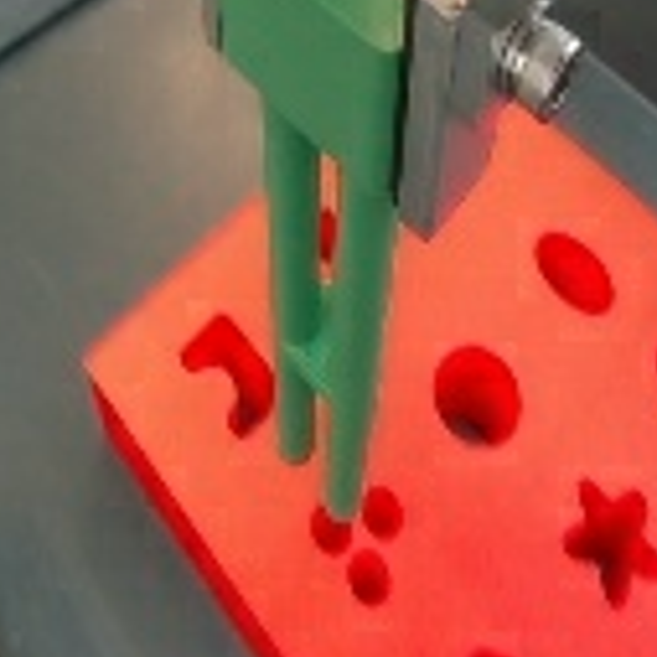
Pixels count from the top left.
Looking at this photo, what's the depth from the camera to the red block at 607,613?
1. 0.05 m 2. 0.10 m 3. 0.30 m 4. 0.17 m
3. 0.30 m
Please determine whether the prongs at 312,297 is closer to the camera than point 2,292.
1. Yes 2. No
1. Yes
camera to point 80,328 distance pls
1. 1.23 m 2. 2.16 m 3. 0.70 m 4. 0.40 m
4. 0.40 m
